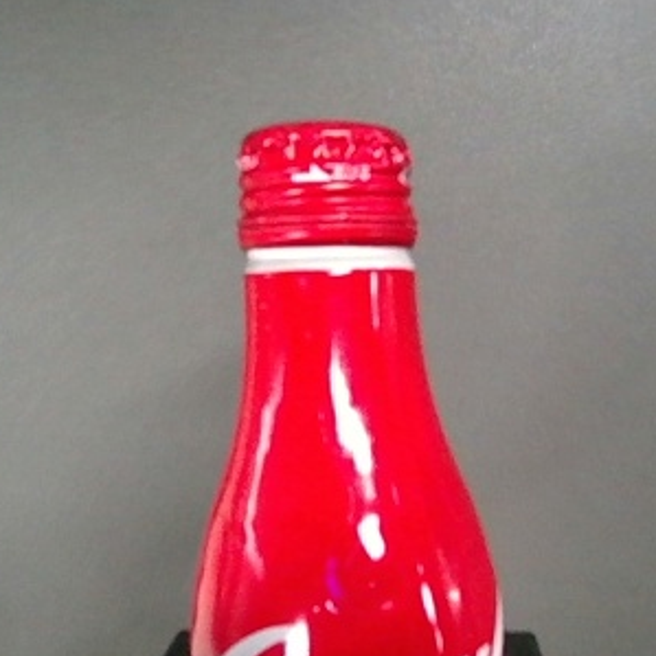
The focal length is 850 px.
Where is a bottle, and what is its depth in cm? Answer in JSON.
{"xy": [347, 600], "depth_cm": 11.8}
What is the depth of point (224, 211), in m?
0.280
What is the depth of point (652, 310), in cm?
29.4
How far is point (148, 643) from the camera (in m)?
0.301
